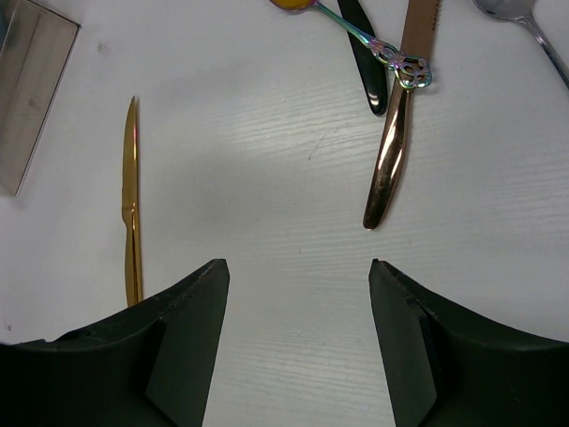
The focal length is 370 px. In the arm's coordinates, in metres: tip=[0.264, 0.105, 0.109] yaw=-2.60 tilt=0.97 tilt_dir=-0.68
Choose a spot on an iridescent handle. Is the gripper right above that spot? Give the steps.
Iridescent handle: pixel (366, 35)
Spot straight below the gripper: (372, 251)
Offset right in the image: about 0.001 m
Offset up in the image: about 0.143 m
Image right, in the arm's axes = (cos(yaw), sin(yaw)) = (cos(-2.60), sin(-2.60)) = (-0.857, -0.516)
Image up, in the arm's axes = (-sin(yaw), cos(yaw)) = (0.516, -0.857)
Move = offset right * image right + offset up * image up = 0.001 * (-0.857, -0.516) + 0.143 * (0.516, -0.857) = (0.073, -0.123) m
New position = tip + move = (0.264, 0.105) + (0.073, -0.123) = (0.337, -0.018) m
Distance to move = sqrt(0.073^2 + (-0.123)^2) = 0.143 m
Lined up (within 0.02 m)? 0.143 >= 0.02, so no
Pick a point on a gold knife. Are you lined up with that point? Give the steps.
Gold knife: pixel (132, 208)
Spot straight below the gripper: (372, 251)
Offset right in the image: about -0.229 m
Offset up in the image: about 0.036 m
Image right, in the arm's axes = (cos(yaw), sin(yaw)) = (cos(-2.60), sin(-2.60)) = (-0.857, -0.516)
Image up, in the arm's axes = (-sin(yaw), cos(yaw)) = (0.516, -0.857)
Move = offset right * image right + offset up * image up = -0.229 * (-0.857, -0.516) + 0.036 * (0.516, -0.857) = (0.215, 0.087) m
New position = tip + move = (0.264, 0.105) + (0.215, 0.087) = (0.479, 0.192) m
Distance to move = sqrt(0.215^2 + 0.087^2) = 0.232 m
Lined up (within 0.02 m)? 0.232 >= 0.02, so no
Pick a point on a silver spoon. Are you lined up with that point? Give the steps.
Silver spoon: pixel (539, 35)
Spot straight below the gripper: (372, 251)
Offset right in the image: about 0.098 m
Offset up in the image: about 0.122 m
Image right, in the arm's axes = (cos(yaw), sin(yaw)) = (cos(-2.60), sin(-2.60)) = (-0.857, -0.516)
Image up, in the arm's axes = (-sin(yaw), cos(yaw)) = (0.516, -0.857)
Move = offset right * image right + offset up * image up = 0.098 * (-0.857, -0.516) + 0.122 * (0.516, -0.857) = (-0.021, -0.155) m
New position = tip + move = (0.264, 0.105) + (-0.021, -0.155) = (0.243, -0.050) m
Distance to move = sqrt((-0.021)^2 + (-0.155)^2) = 0.156 m
Lined up (within 0.02 m)? 0.156 >= 0.02, so no
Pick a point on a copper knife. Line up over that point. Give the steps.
Copper knife: pixel (398, 133)
Spot straight below the gripper: (372, 251)
Offset right in the image: about 0.020 m
Offset up in the image: about 0.076 m
Image right, in the arm's axes = (cos(yaw), sin(yaw)) = (cos(-2.60), sin(-2.60)) = (-0.857, -0.516)
Image up, in the arm's axes = (-sin(yaw), cos(yaw)) = (0.516, -0.857)
Move = offset right * image right + offset up * image up = 0.020 * (-0.857, -0.516) + 0.076 * (0.516, -0.857) = (0.022, -0.075) m
New position = tip + move = (0.264, 0.105) + (0.022, -0.075) = (0.286, 0.030) m
Distance to move = sqrt(0.022^2 + (-0.075)^2) = 0.078 m
Lined up already (within 0.02 m)? 0.078 >= 0.02, so no
